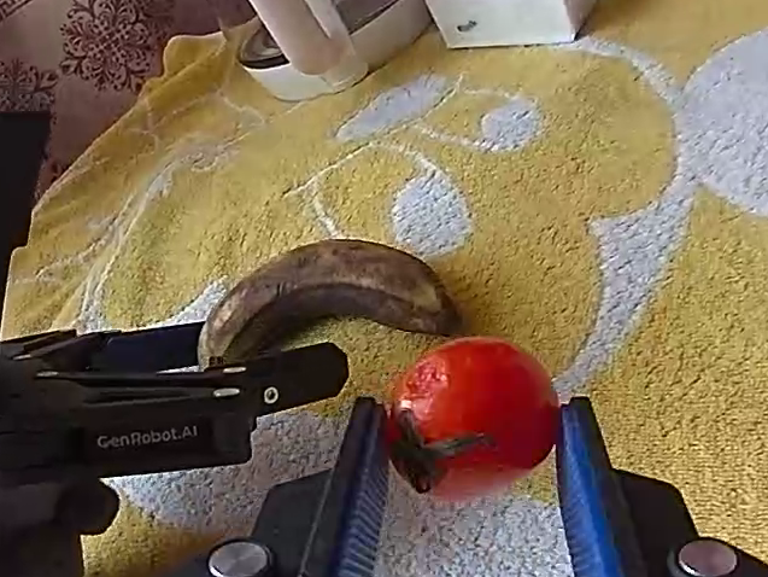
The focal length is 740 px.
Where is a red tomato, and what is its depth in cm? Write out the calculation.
Location: (475, 418)
Edge pixels: (430, 352), (509, 483)
Span in the image = sqrt((509 - 430)^2 + (483 - 352)^2) = 153 px
True span ≈ 2.8 cm
Distance from the camera = focal length * true span / span in the image = 740 * 2.8 / 153 = 13.5 cm
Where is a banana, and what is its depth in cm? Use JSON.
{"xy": [343, 291], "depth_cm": 28.4}
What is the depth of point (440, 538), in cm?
20.9
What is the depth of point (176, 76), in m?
0.547
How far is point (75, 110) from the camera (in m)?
0.792
